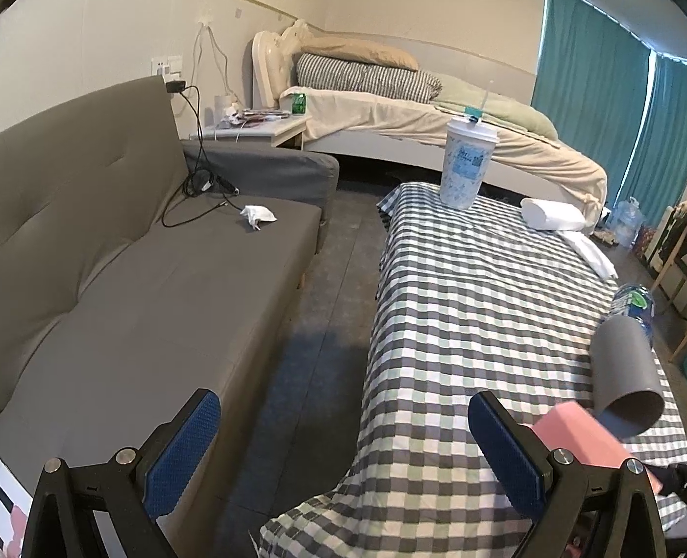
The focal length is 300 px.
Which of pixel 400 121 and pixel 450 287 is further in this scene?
pixel 400 121

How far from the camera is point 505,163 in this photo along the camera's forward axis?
136.7cm

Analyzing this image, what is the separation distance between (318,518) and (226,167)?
3.151 ft

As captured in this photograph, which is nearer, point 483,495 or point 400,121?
point 483,495

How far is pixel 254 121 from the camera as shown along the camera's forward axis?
111.5 cm

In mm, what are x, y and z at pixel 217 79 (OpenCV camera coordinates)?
(-571, -935, 1076)

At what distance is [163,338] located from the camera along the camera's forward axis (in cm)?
45.6

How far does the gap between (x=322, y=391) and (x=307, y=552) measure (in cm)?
62.2

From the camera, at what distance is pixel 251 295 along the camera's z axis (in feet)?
1.844

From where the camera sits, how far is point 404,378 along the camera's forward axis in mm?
205

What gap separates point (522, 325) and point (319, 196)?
0.734 m

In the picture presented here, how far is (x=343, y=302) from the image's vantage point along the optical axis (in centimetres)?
99.6

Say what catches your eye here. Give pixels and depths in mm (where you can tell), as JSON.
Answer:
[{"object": "blue water bottle", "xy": [634, 306]}, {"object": "tall lidded drink cup", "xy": [468, 162], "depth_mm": 410}, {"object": "bed", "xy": [404, 109], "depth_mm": 1364}, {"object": "grey sofa", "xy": [110, 276], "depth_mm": 568}, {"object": "white roll", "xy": [556, 212], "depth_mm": 434}]

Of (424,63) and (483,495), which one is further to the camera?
(424,63)

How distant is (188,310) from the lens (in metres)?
0.514

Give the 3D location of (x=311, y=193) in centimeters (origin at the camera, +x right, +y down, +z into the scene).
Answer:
(-9.5, -26.0, 88.4)

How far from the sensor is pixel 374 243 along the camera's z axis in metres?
1.298

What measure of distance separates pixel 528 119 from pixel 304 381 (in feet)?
7.177
